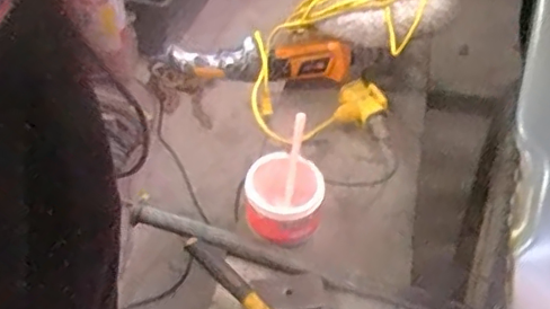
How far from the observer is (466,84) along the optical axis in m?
2.009

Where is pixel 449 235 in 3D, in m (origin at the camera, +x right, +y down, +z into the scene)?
(0.436, 0.201, 1.541)

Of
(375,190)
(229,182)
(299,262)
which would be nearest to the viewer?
(299,262)

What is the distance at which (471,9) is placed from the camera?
2.027m

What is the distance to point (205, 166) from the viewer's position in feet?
5.992

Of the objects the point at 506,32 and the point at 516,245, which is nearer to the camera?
the point at 516,245

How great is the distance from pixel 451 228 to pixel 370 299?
82.2 centimetres

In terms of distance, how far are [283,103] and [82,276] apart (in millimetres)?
635

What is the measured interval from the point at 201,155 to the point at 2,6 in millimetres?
1585

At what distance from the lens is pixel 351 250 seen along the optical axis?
838 mm

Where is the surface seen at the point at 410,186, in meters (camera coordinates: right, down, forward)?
(0.204, 0.048, 0.934)

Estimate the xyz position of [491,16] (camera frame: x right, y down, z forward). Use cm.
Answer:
(70.2, -44.7, 200.6)

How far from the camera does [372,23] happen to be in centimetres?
93.4

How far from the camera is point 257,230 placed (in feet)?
2.756

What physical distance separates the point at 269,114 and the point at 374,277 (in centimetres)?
33.5

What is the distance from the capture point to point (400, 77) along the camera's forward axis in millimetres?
1124

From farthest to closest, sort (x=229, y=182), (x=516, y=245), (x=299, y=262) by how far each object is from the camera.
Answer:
(x=229, y=182) → (x=299, y=262) → (x=516, y=245)

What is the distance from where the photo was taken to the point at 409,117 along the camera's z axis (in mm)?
1039

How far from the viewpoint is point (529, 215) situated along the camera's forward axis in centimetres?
63.9

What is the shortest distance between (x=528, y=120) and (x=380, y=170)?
307mm

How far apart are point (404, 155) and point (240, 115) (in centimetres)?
93.2

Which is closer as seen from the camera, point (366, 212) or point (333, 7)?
point (366, 212)

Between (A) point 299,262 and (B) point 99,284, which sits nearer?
(B) point 99,284
